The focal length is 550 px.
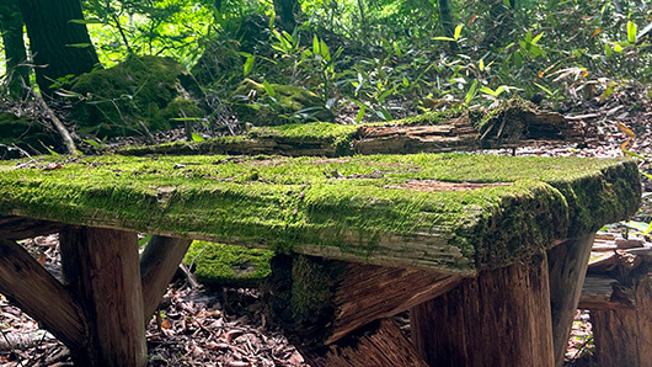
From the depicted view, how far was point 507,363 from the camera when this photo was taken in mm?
1303

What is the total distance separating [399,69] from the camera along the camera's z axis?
5825mm

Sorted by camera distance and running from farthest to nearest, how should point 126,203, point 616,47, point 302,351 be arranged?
point 616,47, point 126,203, point 302,351

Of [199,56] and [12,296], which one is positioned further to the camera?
[199,56]

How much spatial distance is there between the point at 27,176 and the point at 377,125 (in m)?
1.67

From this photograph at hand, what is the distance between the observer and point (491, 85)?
209 inches

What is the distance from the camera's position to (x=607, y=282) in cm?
240

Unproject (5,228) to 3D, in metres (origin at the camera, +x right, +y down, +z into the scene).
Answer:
(-1.47, 0.21, 2.48)

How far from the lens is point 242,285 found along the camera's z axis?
3449 millimetres

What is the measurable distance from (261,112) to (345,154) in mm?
2168

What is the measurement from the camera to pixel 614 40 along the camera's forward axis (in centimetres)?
518

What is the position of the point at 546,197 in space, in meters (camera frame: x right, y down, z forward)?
(0.45, 0.03, 1.16)

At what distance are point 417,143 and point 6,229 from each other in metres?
1.98

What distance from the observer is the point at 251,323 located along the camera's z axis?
10.5ft

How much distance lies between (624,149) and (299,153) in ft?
7.29

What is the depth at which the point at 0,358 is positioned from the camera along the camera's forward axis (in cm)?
280

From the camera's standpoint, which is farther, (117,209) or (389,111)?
(389,111)

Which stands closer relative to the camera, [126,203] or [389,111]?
[126,203]

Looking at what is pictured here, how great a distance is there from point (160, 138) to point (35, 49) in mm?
2245

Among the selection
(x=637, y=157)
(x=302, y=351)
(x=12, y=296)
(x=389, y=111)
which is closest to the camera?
(x=302, y=351)

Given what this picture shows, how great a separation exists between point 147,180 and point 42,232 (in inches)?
50.3

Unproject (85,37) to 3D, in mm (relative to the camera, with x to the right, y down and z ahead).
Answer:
(-2871, -1740, 6370)

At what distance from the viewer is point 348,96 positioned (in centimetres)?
559
